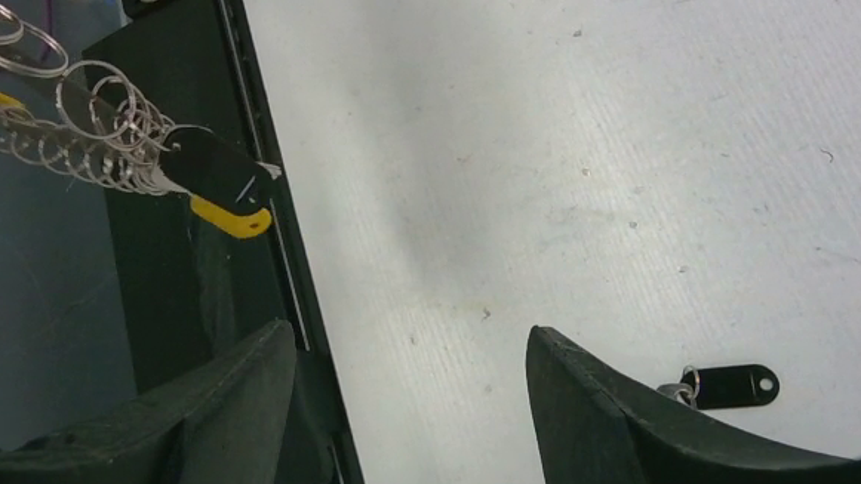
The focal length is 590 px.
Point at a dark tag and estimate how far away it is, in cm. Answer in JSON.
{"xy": [735, 387], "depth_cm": 30.8}
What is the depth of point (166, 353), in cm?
42.4
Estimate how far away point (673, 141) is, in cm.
34.4
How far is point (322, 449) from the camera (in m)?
0.376
